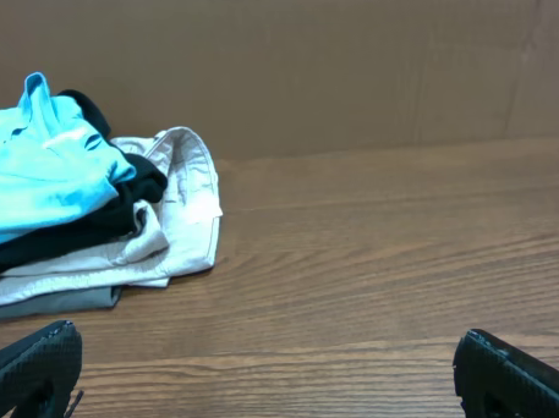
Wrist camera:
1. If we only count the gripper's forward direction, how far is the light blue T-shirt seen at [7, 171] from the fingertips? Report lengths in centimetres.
roughly 25.1 centimetres
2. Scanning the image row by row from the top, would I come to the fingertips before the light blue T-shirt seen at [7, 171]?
no
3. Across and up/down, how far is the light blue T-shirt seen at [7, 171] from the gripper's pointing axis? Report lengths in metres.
left: 0.231 metres, then down: 0.054 metres
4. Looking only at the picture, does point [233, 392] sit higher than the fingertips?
no
